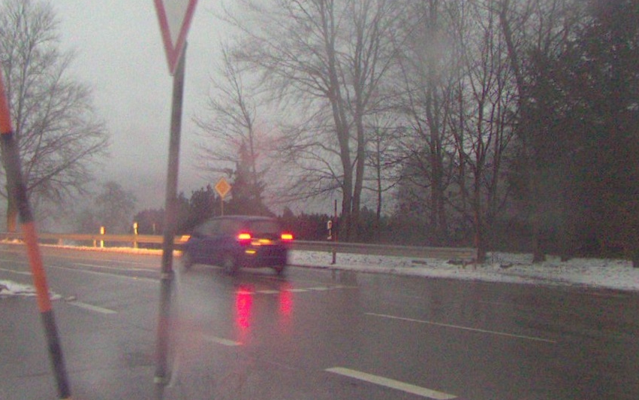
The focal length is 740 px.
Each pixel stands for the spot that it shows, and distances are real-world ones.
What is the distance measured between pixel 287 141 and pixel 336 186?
5789 millimetres

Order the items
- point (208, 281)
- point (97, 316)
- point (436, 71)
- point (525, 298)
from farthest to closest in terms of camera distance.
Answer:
1. point (436, 71)
2. point (208, 281)
3. point (525, 298)
4. point (97, 316)

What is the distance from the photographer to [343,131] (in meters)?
33.4

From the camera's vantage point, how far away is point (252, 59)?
2948cm

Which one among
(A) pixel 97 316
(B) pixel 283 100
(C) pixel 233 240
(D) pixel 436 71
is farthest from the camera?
(B) pixel 283 100

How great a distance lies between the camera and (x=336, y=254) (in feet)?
87.4

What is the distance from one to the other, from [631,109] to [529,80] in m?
4.04

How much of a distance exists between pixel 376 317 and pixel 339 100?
2294cm

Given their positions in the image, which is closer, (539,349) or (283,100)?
(539,349)

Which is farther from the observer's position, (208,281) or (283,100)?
(283,100)

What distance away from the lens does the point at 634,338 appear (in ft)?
32.8

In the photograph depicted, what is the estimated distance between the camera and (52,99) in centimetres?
4496

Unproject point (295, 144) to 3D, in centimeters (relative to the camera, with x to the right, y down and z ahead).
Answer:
(-113, -233, 3302)

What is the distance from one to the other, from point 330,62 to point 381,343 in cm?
2558

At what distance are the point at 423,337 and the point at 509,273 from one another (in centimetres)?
1070

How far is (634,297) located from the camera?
14.8 m

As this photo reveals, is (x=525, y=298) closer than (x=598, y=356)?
No

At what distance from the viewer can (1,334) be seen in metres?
7.87

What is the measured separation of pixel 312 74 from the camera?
31.3m

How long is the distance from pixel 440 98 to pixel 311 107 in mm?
9156

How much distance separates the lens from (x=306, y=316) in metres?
10.5

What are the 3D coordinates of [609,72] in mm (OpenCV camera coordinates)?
(8839, -3811, 25299)

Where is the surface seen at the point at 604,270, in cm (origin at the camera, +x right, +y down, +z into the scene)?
(759, 186, 2203)
